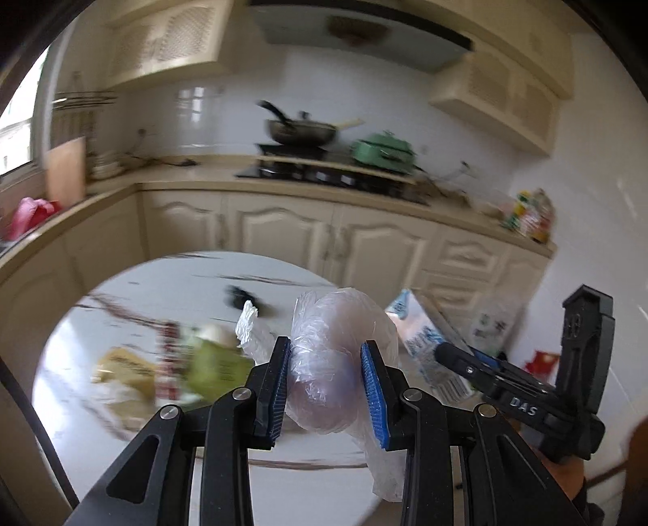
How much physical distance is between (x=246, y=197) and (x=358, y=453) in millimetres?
794

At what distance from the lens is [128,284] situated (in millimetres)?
365

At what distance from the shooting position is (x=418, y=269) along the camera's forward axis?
966mm

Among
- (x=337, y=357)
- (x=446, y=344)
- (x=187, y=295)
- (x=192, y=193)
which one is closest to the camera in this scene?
(x=337, y=357)

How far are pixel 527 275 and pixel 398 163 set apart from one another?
0.858 m

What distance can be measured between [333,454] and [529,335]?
4.725ft

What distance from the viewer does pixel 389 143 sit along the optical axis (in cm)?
80.8

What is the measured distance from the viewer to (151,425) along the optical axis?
2.30 inches

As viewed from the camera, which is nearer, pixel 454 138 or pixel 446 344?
pixel 446 344

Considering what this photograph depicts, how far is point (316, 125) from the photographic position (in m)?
0.811

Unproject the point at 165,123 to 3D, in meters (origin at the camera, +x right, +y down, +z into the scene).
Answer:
(-0.896, -0.901, 0.993)

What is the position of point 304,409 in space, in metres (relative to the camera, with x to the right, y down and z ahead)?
(-0.010, 0.056, 0.107)

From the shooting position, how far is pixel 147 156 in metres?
1.068

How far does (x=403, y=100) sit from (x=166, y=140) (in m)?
1.298

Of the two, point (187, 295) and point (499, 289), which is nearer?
point (187, 295)

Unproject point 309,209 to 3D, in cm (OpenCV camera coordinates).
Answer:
(-6.0, -25.2, 82.3)

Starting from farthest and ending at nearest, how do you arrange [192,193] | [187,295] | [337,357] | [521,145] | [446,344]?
1. [521,145]
2. [192,193]
3. [187,295]
4. [446,344]
5. [337,357]

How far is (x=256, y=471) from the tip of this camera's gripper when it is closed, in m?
0.158

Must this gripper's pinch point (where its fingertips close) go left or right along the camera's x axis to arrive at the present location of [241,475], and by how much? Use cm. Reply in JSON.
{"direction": "left", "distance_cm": 2.2}

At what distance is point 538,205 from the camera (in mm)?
979

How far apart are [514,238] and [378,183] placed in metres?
0.659

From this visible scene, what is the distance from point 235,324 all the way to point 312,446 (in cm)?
20.1

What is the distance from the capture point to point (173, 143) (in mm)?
1065

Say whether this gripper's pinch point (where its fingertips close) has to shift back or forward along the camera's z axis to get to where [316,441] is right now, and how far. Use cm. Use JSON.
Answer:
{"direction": "forward", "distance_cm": 9.2}

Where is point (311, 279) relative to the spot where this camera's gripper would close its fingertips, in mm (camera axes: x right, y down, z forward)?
(-30, -47, 348)

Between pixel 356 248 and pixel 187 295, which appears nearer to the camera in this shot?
pixel 187 295

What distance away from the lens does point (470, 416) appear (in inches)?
2.75
